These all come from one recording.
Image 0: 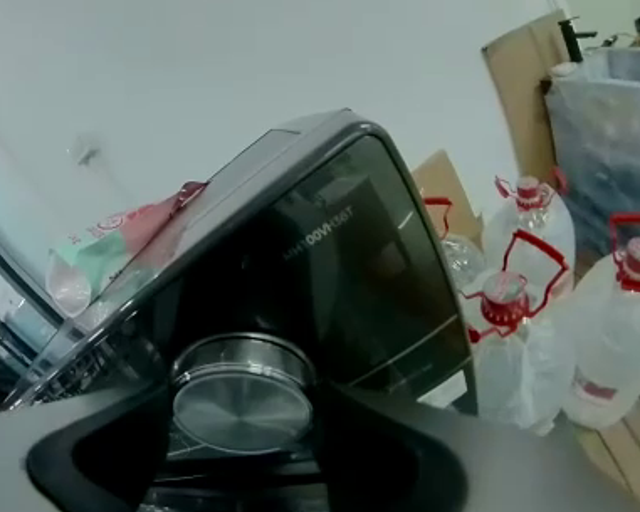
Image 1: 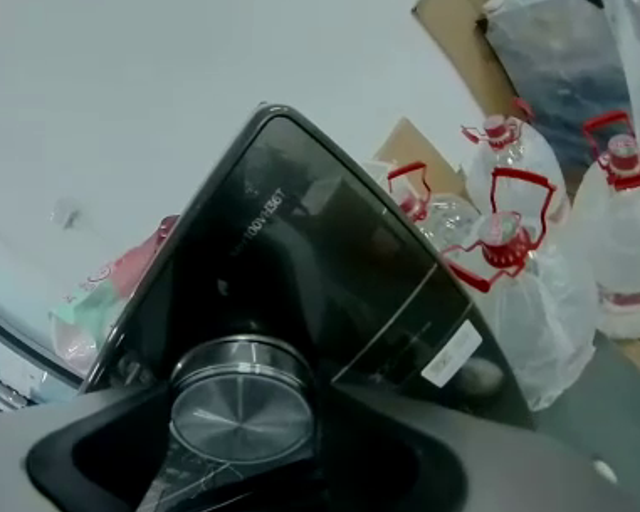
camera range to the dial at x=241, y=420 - 86 mm.
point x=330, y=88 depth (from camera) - 743 mm.
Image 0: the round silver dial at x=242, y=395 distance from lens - 83 mm.
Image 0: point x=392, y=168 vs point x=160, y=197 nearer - Point x=392, y=168.
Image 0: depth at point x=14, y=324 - 1035 mm.
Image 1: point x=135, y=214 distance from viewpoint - 682 mm.
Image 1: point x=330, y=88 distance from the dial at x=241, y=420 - 891 mm.
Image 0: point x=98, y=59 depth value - 467 mm.
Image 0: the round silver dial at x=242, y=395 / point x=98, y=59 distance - 995 mm.
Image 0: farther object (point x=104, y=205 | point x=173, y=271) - Point x=104, y=205.
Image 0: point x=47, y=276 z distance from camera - 186 mm.
